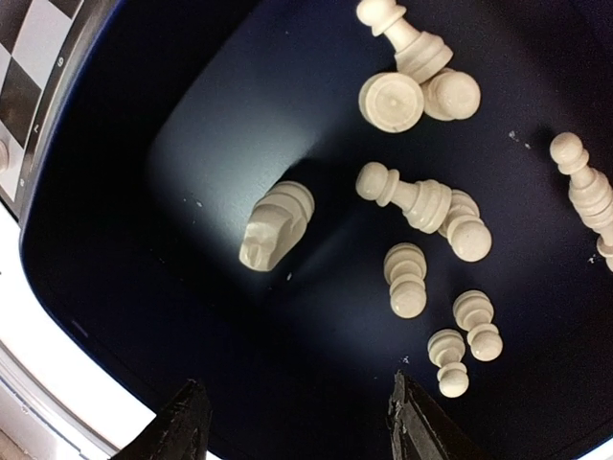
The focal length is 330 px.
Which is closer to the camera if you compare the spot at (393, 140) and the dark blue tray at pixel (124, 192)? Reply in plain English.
Between the spot at (393, 140) and the dark blue tray at pixel (124, 192), the one more in the foreground is the spot at (393, 140).

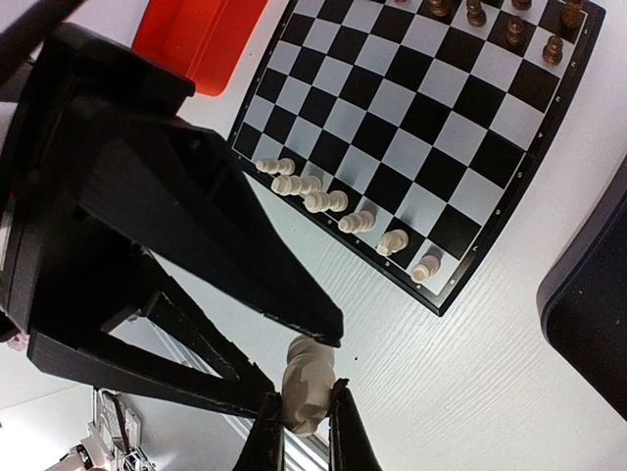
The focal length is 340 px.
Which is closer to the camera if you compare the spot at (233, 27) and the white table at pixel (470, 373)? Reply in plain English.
Between the spot at (233, 27) and the white table at pixel (470, 373), the one more in the foreground is the white table at pixel (470, 373).

